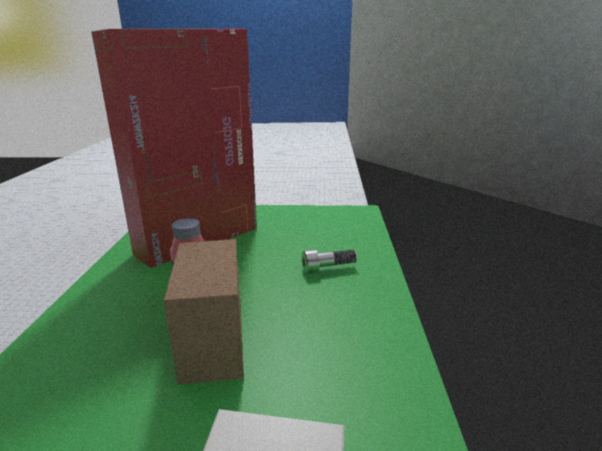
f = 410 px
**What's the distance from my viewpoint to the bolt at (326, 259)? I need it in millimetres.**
551mm

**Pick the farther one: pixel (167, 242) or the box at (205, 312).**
pixel (167, 242)

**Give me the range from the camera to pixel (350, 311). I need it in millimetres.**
477mm

